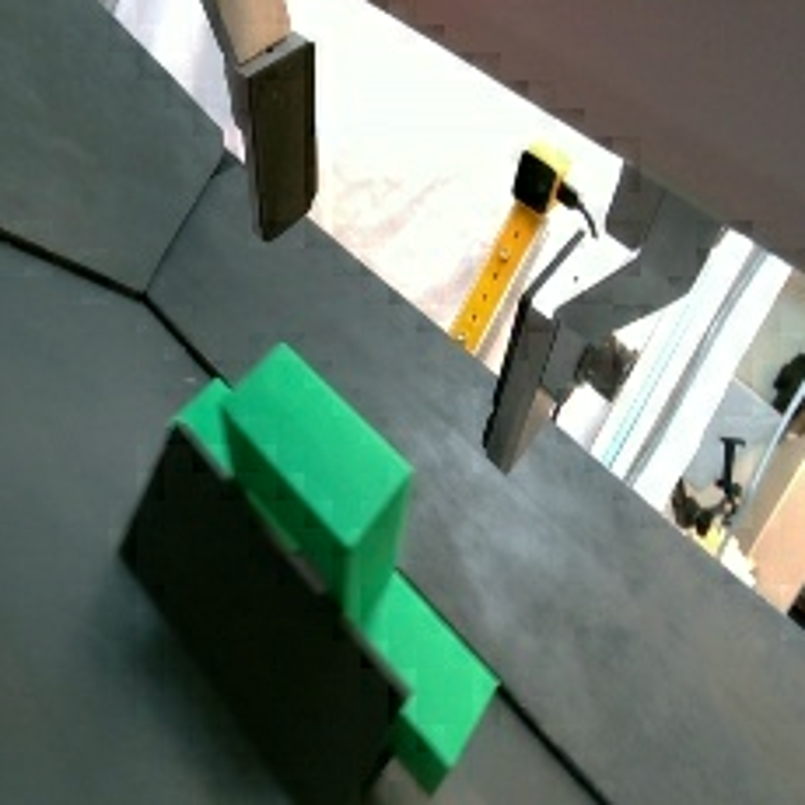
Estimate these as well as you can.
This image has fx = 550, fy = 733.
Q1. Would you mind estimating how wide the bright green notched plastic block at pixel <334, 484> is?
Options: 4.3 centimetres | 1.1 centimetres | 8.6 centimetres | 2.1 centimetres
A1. 4.3 centimetres

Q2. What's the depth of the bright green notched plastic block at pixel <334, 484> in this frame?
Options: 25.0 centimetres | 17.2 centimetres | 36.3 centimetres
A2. 17.2 centimetres

